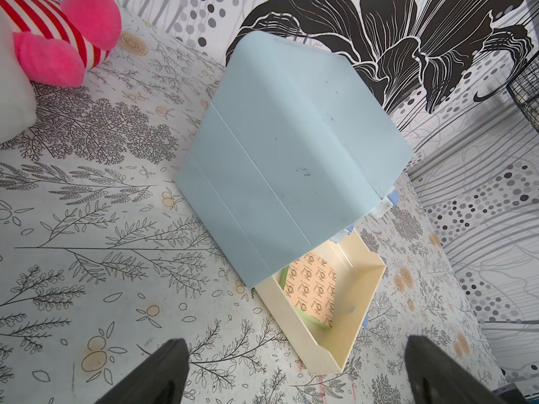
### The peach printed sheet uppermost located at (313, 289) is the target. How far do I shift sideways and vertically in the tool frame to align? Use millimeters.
It's 25 millimeters right and 121 millimeters down in the gripper's frame.

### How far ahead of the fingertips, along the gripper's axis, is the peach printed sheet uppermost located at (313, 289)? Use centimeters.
Still 15.7 centimeters.

